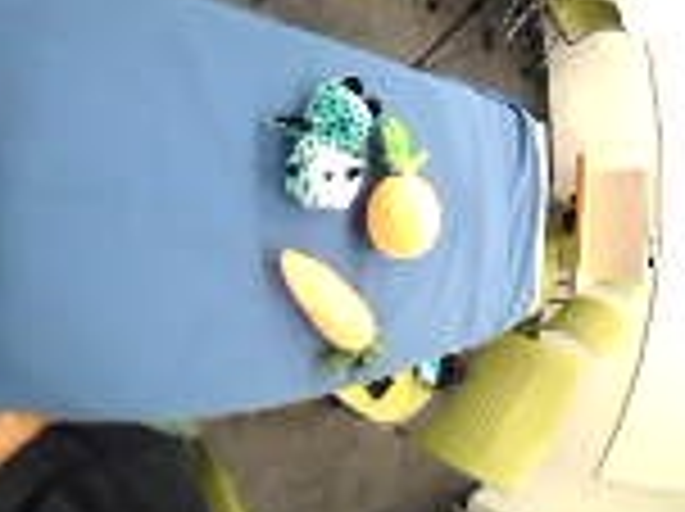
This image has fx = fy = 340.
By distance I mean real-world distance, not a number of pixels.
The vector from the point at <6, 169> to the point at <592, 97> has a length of 345.4 centimeters.
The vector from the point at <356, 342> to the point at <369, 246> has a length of 12.4 centimeters.
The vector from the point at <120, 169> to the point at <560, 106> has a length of 336.8 centimeters.
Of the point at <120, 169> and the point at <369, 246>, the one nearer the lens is the point at <120, 169>.
